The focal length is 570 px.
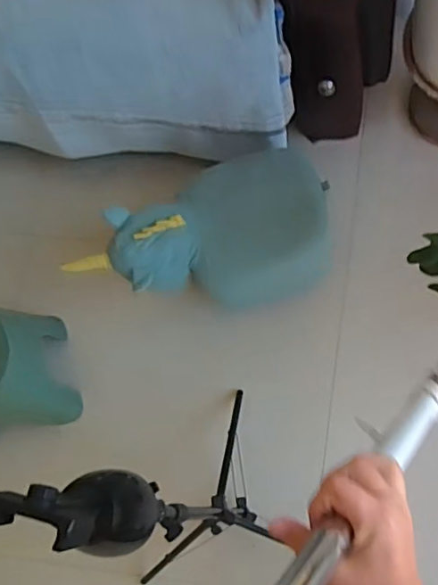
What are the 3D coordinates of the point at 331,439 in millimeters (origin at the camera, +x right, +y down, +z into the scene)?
(247, 324, 1212)

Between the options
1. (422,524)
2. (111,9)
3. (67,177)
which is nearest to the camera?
(422,524)

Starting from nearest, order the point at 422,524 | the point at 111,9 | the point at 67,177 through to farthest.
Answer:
1. the point at 422,524
2. the point at 111,9
3. the point at 67,177

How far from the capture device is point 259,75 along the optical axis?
1176 mm

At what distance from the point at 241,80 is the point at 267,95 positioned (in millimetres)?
54

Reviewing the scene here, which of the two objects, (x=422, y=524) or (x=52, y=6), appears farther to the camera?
(x=52, y=6)

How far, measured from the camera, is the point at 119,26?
122.9 centimetres

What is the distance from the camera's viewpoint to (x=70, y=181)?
170.0cm

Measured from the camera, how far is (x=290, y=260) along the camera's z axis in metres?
1.225

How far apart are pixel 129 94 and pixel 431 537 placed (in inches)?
43.07

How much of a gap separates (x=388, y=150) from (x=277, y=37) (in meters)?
0.403

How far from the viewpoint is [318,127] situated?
135.7 centimetres

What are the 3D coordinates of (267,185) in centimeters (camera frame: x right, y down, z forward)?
(10.3, -19.9, 120.9)

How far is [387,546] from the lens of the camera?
1.065 feet

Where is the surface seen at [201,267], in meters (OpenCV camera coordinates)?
(-0.028, -0.039, 1.186)

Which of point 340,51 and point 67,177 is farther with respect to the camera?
point 67,177

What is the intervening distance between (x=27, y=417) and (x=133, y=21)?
0.807 meters

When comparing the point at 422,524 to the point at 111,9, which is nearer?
the point at 422,524

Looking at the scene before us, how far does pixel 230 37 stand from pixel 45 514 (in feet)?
3.129

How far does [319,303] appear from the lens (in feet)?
4.058

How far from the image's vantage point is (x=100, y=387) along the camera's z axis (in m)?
1.340

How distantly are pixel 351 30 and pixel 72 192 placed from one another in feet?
2.765

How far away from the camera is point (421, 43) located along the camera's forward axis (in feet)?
3.848
